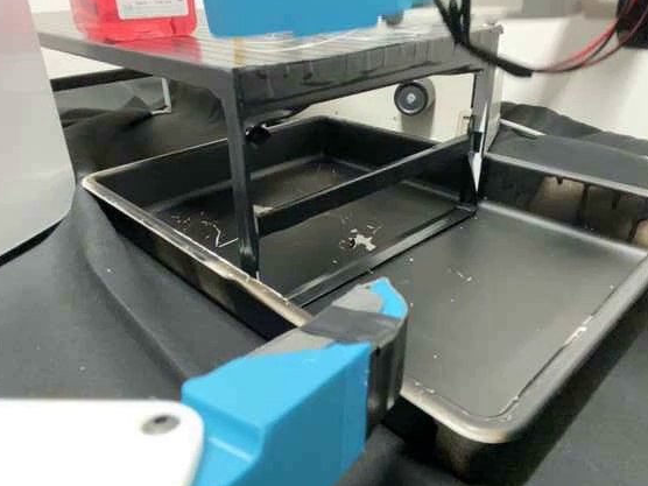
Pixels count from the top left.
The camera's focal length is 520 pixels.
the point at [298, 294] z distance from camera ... 32.4 centimeters
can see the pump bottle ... No
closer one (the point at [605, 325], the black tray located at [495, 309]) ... The point at [605, 325]
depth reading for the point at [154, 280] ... 34.6 centimeters
